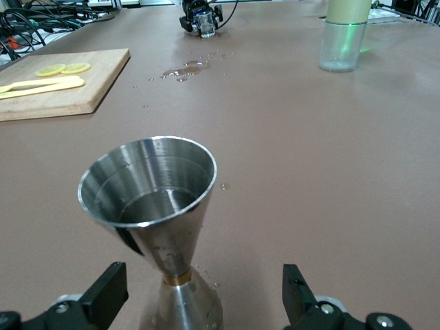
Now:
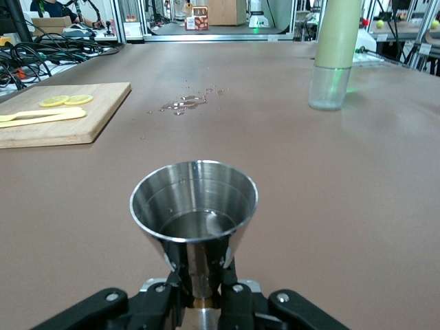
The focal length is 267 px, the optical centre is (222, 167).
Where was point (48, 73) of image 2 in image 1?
[42, 42]
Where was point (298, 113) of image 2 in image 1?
[307, 75]
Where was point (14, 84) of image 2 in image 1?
[7, 55]
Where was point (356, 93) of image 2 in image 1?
[370, 53]
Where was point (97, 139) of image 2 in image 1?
[98, 108]
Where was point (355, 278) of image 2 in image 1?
[374, 244]
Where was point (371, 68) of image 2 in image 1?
[385, 25]
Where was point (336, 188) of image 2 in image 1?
[351, 152]
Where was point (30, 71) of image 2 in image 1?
[23, 40]
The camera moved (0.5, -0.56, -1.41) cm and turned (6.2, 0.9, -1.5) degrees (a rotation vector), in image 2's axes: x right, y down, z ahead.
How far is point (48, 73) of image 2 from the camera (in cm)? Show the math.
Same point in image 1: (42, 42)
Lens distortion: small
Corrected for the turn = (42, 42) rotated by (-6.2, -0.9, 1.5) degrees = (47, 70)
Disparity in y = 70 - 73 = -3 px, too small to triangulate
Depth: about 87.6 cm
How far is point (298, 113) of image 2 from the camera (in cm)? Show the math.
Same point in image 1: (307, 75)
Lens distortion: small
Corrected for the turn = (307, 75) rotated by (-6.2, -0.9, 1.5) degrees = (302, 109)
Disparity in x = 302 - 298 = 4 px, too small to triangulate
Depth: about 54.4 cm
